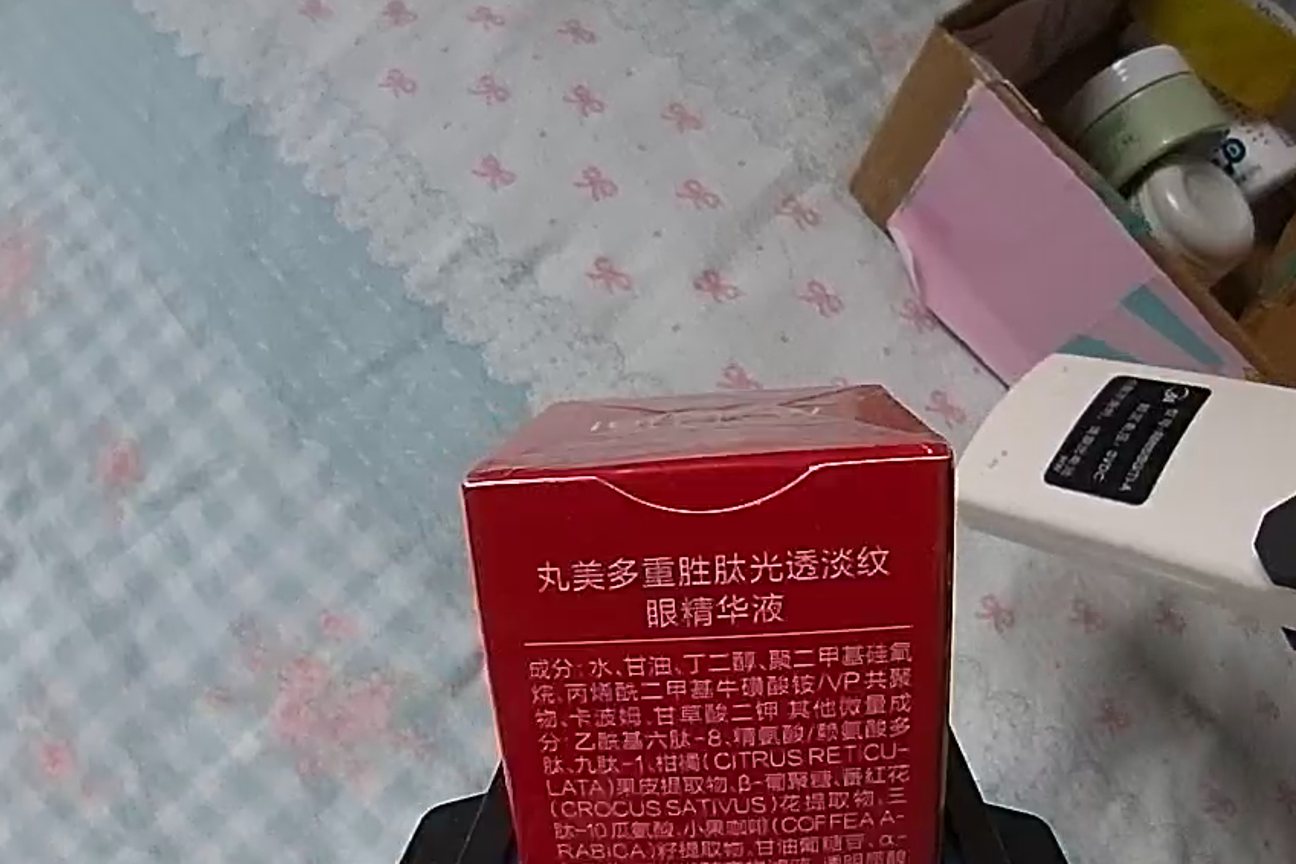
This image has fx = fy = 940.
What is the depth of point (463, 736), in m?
0.26
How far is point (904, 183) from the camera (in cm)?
31.3
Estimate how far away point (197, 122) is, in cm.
29.3
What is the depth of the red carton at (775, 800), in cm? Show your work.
True size ≈ 4.1 cm
Opposite edges: (510, 815), (943, 792)
Apparent size = √((943 − 510)² + (815 − 792)²) = 434 px
Distance = focal length × true size / apparent size = 940 × 4.1 / 434 = 8.9 cm
